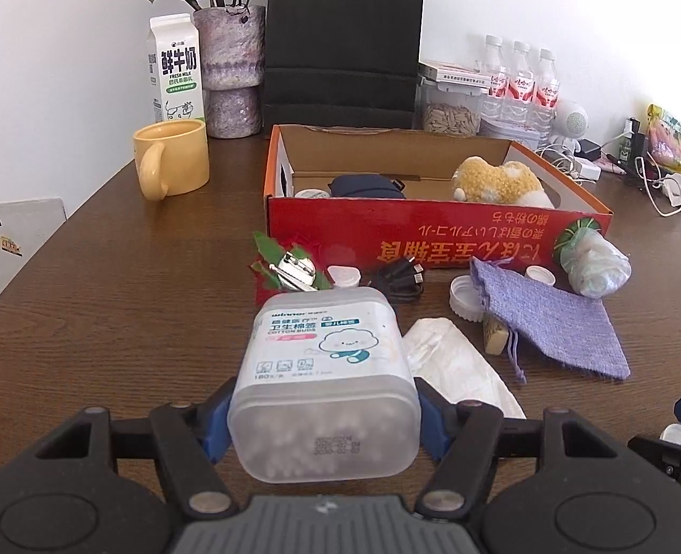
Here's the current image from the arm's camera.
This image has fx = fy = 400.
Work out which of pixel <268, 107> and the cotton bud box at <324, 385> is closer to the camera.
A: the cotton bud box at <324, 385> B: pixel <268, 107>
A: the cotton bud box at <324, 385>
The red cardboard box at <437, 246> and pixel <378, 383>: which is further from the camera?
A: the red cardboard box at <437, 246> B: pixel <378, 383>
A: the red cardboard box at <437, 246>
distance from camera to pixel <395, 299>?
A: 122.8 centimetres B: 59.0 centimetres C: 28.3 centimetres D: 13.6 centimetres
C: 28.3 centimetres
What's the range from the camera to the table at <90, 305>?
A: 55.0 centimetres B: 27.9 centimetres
B: 27.9 centimetres
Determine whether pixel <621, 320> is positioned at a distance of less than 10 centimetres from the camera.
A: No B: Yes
A: No
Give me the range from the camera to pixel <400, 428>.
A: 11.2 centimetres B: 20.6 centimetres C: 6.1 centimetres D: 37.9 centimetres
A: 11.2 centimetres
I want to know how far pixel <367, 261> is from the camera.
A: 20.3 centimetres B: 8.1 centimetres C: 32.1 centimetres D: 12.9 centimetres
C: 32.1 centimetres
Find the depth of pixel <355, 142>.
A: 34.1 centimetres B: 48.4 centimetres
B: 48.4 centimetres
